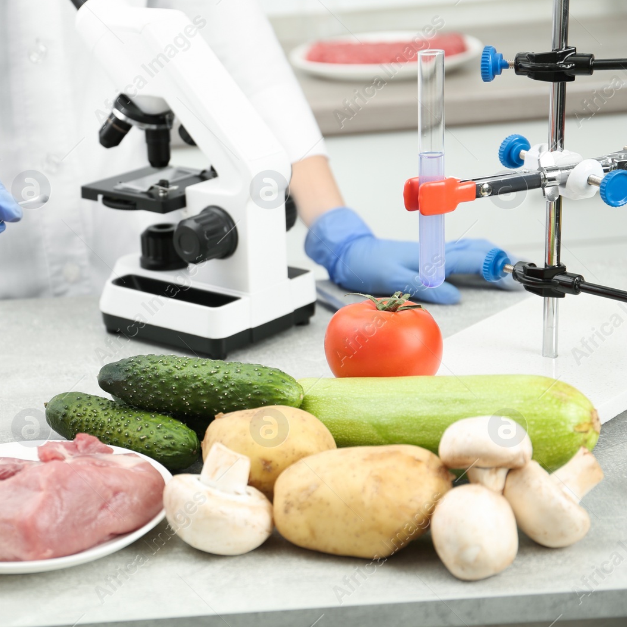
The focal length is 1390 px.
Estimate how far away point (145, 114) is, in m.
1.113
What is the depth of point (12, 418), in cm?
99.3
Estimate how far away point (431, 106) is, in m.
0.861
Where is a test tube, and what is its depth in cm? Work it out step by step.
Location: (430, 161)
Opposite edges: (430, 49), (431, 285)
Span in the image = sqrt((431 - 430)**2 + (285 - 49)**2) = 236 px
Actual span ~ 14.7 cm
Depth = focal length * actual span / span in the image = 1390 * 14.7 / 236 = 86.6 cm
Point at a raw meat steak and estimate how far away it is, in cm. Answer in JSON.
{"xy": [28, 499], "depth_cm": 78.0}
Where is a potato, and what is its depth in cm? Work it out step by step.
Location: (360, 499)
Opposite edges: (273, 512), (450, 482)
Span in the image = sqrt((450 - 273)**2 + (512 - 482)**2) = 180 px
Actual span ~ 9.9 cm
Depth = focal length * actual span / span in the image = 1390 * 9.9 / 180 = 76.5 cm
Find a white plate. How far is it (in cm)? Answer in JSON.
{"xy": [2, 567], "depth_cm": 75.8}
